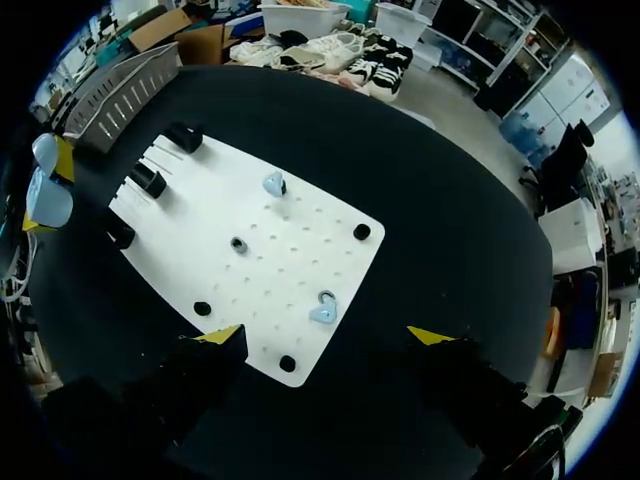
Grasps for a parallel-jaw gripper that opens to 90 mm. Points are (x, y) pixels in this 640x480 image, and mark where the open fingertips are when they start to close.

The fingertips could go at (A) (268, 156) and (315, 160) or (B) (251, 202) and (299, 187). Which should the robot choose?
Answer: B

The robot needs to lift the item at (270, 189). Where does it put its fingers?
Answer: [[253, 202], [298, 191]]

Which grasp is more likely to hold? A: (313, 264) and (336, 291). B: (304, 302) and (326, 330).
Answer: B

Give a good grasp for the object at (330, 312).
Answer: [[309, 292], [334, 330]]

